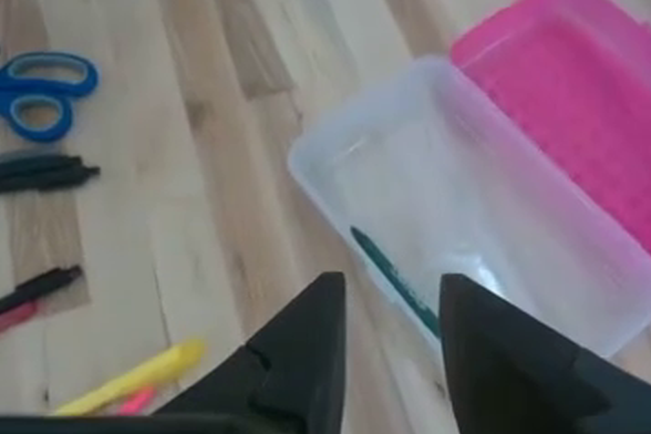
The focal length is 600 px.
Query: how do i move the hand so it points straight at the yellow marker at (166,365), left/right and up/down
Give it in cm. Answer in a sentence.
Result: Go 11.1 cm to the left and 16.2 cm down.
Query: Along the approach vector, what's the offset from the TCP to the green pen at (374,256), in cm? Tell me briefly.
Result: Roughly 24.5 cm ahead of the tips.
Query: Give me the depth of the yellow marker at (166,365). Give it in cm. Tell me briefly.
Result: Somewhere near 35.0 cm.
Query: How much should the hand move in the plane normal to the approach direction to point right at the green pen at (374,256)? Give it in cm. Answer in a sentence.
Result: The sideways and vertical offset from the gripper's axis to the green pen at (374,256) is 1.3 cm to the right and 11.4 cm down.
